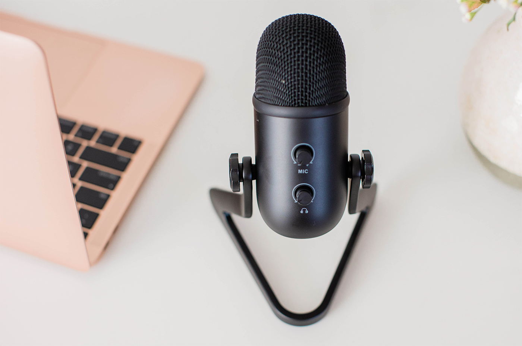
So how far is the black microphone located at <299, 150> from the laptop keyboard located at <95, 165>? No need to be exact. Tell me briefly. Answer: Close to 20 cm.
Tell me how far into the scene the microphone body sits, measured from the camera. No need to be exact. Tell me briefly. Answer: 45 cm or so.
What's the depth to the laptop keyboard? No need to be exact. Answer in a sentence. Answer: The camera is 56 cm from the laptop keyboard.
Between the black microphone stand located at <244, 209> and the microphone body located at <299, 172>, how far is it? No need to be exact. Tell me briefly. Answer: Around 7 cm, point to point.
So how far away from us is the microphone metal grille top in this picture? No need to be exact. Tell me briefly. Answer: Estimated at 41 cm.
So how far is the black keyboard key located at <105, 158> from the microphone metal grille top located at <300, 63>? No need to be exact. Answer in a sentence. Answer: That's roughly 22 cm.
